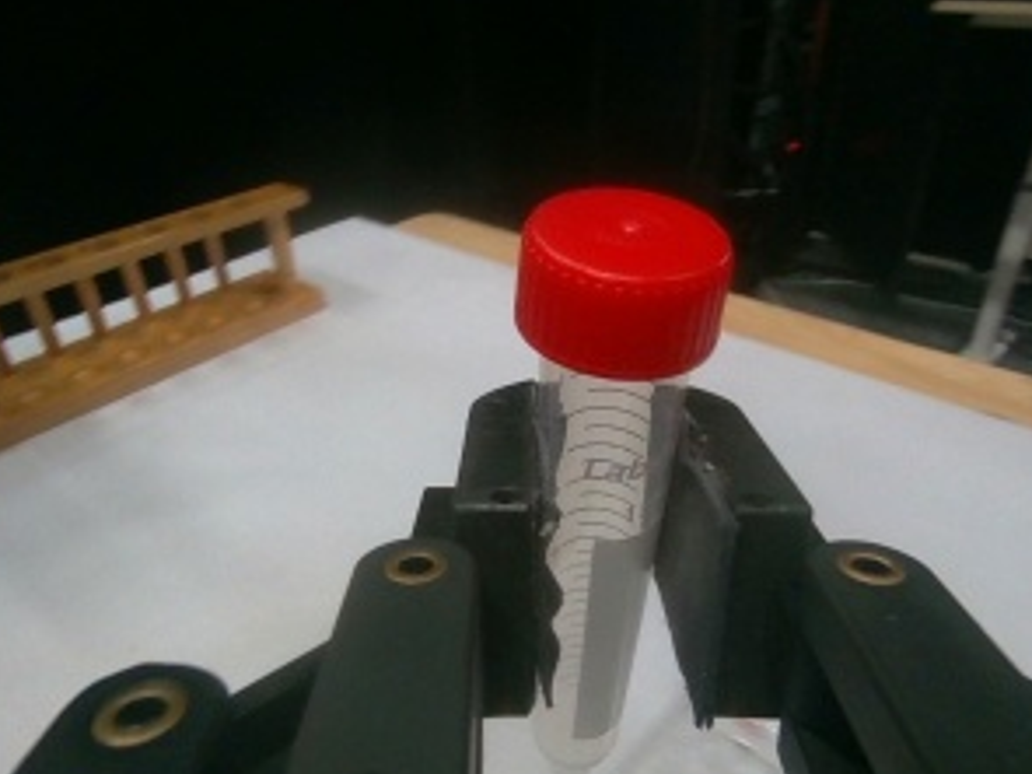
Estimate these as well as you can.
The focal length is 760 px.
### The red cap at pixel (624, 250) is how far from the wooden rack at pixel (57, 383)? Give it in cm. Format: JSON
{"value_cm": 47.0}

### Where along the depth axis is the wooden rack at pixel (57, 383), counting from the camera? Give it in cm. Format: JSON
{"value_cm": 44.3}

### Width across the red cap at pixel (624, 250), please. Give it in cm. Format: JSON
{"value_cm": 1.9}

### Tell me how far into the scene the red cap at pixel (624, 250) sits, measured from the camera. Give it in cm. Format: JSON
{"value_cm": 6.8}

